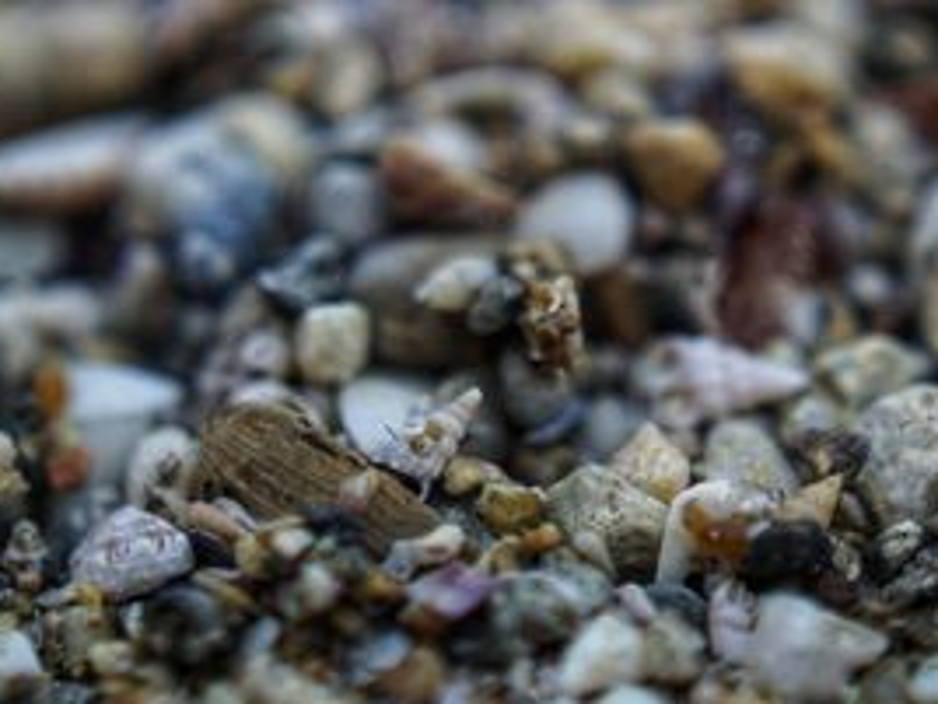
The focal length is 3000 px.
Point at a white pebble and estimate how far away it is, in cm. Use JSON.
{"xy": [810, 649], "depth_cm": 11.7}
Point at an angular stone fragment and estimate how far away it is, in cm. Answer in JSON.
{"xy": [908, 453], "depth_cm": 12.7}
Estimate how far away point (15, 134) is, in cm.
15.6
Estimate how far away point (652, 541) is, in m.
0.124
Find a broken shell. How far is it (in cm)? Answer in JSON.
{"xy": [712, 380], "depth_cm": 13.2}
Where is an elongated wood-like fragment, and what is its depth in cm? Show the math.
Pixel: (302, 471)
Edges: (204, 432), (435, 527)
Apparent span = √((435 - 204)² + (527 - 432)²) = 250 px
Physical span ≈ 1.0 cm
Depth = focal length × physical span / apparent span = 3000 × 1.0 / 250 = 12.0 cm
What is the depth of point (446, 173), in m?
0.137
